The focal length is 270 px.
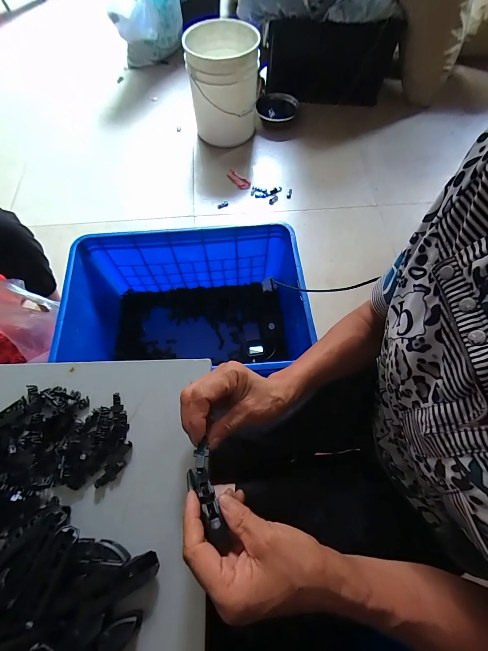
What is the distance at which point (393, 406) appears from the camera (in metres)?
0.320

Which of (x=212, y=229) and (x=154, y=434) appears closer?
(x=154, y=434)

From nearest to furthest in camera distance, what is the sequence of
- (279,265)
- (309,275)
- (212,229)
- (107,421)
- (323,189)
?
(107,421) → (212,229) → (279,265) → (309,275) → (323,189)

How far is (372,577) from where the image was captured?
225 millimetres

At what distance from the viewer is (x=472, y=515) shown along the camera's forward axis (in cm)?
21.2

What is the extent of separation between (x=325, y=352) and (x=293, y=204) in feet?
3.406

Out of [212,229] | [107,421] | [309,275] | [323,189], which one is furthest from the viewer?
[323,189]

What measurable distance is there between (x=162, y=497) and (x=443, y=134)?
180.6cm

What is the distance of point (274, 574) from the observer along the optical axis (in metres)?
0.196

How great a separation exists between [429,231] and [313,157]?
4.295 ft

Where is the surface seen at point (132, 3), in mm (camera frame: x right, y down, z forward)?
(-605, -1736, 1481)

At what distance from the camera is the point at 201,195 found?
1.247 m

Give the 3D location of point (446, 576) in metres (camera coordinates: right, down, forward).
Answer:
(0.195, 0.243, 0.265)

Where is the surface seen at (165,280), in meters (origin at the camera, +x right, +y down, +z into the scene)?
(-0.273, -0.158, 0.958)

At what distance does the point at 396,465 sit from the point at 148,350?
0.769 metres

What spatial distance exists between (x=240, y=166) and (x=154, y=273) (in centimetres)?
77.8

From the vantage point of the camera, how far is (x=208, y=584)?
0.198 m

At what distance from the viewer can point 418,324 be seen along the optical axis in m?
0.255

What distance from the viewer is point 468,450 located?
8.60 inches

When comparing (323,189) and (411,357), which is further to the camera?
(323,189)

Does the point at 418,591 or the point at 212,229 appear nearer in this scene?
the point at 418,591

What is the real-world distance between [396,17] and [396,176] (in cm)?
59.6

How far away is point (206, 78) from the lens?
115.4 cm
